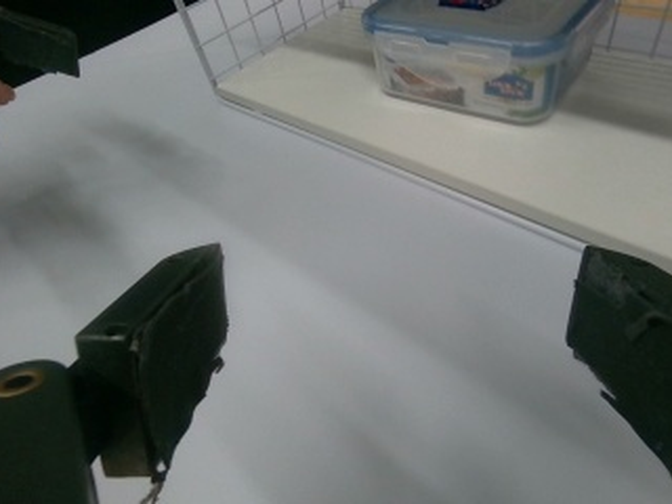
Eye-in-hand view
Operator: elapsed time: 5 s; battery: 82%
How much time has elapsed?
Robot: The elapsed time is 5 seconds.
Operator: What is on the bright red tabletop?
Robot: The tabletop is white, not red.
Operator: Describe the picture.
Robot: Two dark gripper fingers reach over a white surface, with a clear lidded plastic container sitting on a pale board edged by white wire mesh.
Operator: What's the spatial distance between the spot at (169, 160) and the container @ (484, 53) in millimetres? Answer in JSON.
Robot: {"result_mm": 221}
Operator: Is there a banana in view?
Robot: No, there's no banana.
